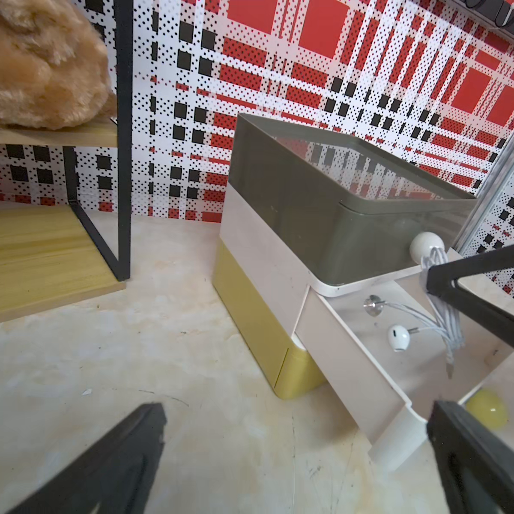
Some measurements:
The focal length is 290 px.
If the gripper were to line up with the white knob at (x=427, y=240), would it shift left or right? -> Horizontally, the white knob at (x=427, y=240) is offset from the gripper to the right.
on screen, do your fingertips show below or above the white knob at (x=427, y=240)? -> In the image, the fingertips are below the white knob at (x=427, y=240).
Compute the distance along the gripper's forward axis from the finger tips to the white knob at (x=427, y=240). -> The fingertips would draw even with the white knob at (x=427, y=240) after a forward move of 6.6 in.
